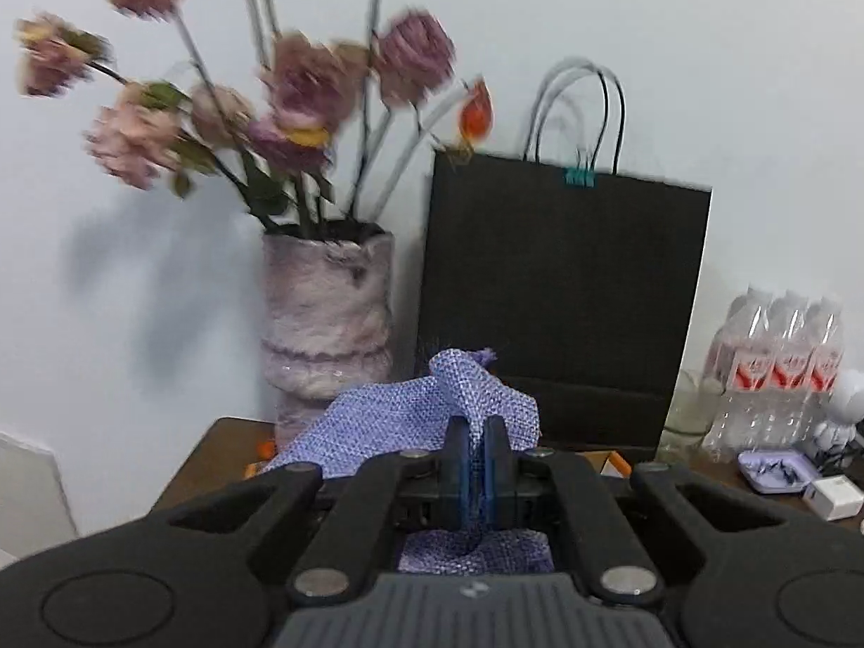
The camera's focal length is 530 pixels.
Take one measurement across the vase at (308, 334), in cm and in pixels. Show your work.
Physical size ≈ 12.0 cm
Opposite edges: (264, 334), (390, 336)
Apparent size = sqrt((390 - 264)^2 + (336 - 334)^2) = 126 px
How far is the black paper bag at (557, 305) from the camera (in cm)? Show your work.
Physical size ≈ 25.1 cm
Opposite edges: (422, 287), (688, 323)
Apparent size = sqrt((688 - 422)^2 + (323 - 287)^2) = 268 px
Depth = focal length * physical size / apparent size = 530 * 25.1 / 268 = 49.6 cm
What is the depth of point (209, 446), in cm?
51.3
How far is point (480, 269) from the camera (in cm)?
46.6
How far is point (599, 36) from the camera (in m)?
0.508
